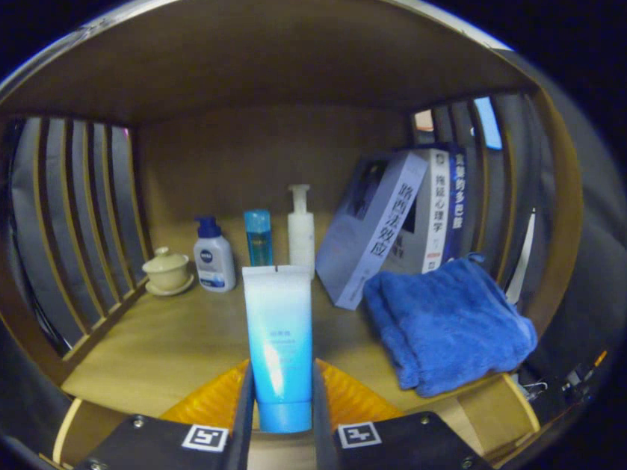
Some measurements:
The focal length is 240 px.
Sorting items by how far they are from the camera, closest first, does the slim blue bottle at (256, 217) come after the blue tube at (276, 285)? Yes.
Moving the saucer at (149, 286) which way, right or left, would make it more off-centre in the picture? Left.
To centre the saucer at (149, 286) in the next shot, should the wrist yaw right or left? Left.
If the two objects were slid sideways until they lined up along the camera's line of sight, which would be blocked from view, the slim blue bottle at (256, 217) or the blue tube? The slim blue bottle.
